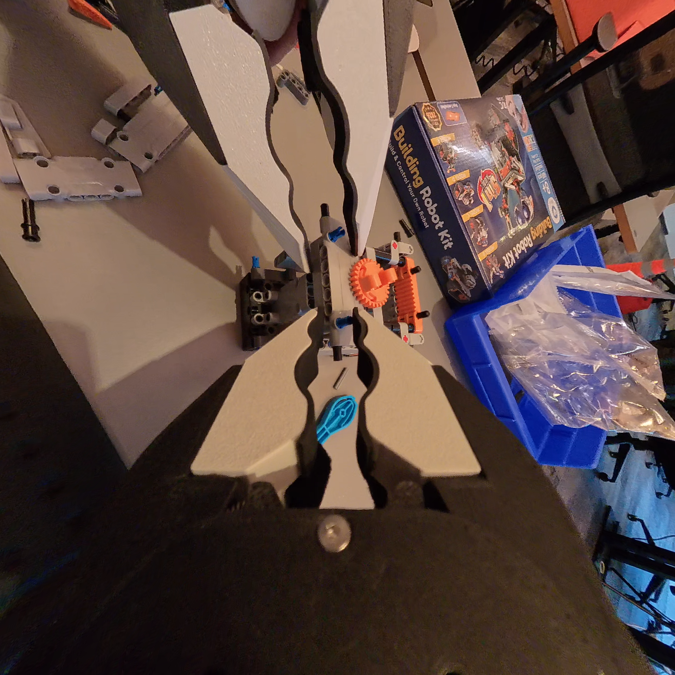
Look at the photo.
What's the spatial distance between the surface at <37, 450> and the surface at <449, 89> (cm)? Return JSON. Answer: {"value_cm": 64.3}
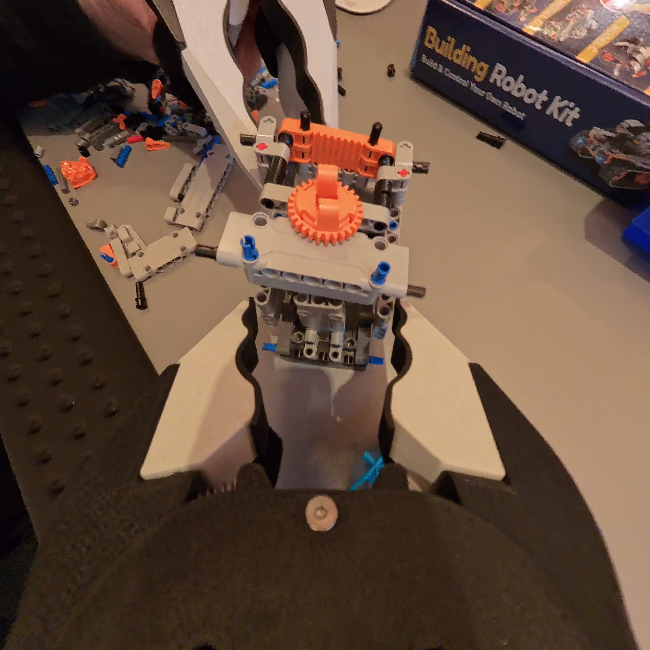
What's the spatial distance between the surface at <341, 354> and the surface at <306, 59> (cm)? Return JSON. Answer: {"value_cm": 15.8}
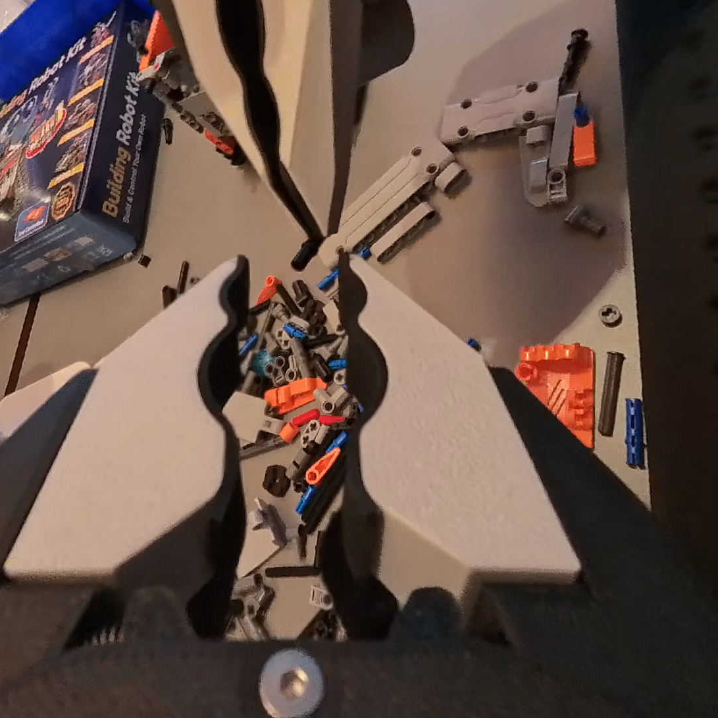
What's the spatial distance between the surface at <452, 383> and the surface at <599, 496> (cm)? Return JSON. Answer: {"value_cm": 2.7}
